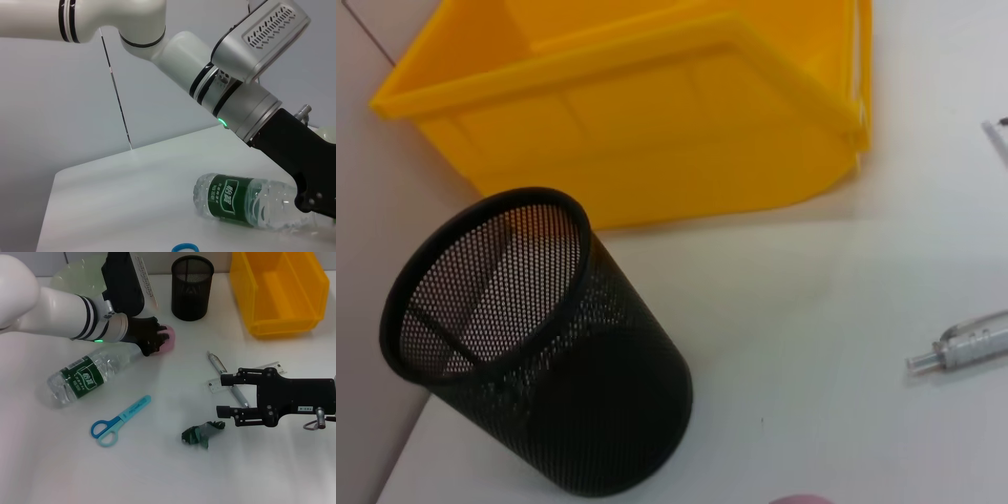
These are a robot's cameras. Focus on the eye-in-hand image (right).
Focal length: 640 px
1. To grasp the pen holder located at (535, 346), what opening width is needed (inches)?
Just about 3.0in.
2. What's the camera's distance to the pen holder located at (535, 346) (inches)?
The camera is 7.8in from the pen holder located at (535, 346).
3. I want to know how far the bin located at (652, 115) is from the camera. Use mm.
The camera is 287mm from the bin located at (652, 115).
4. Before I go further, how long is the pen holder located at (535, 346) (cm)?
Around 13.0cm long.
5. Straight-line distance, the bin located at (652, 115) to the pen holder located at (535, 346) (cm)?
Just about 13.2cm.
